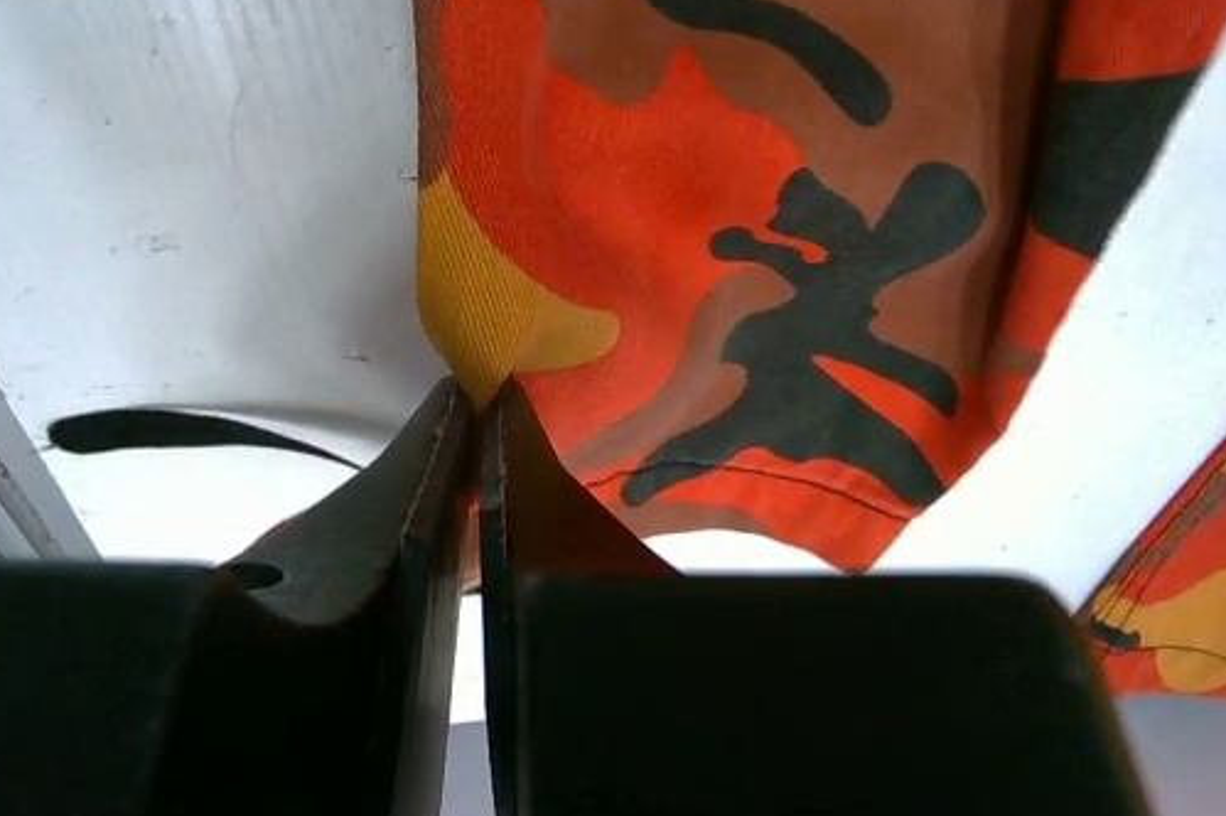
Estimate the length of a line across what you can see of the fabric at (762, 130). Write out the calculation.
Real span ≈ 13.1 cm
Edge pixels: (423, 130), (1163, 130)
Span in the image = 1163 - 423 = 740 px
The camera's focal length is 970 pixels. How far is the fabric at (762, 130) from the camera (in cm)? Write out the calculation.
Distance from the camera = focal length * real span / span in the image = 970 * 13.1 / 740 = 17.2 cm
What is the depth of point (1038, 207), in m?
0.191
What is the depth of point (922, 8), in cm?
16.8
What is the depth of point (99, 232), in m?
0.193
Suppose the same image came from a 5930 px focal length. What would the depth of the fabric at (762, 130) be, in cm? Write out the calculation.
Distance from the camera = focal length * real span / span in the image = 5930 * 13.1 / 740 = 105.0 cm
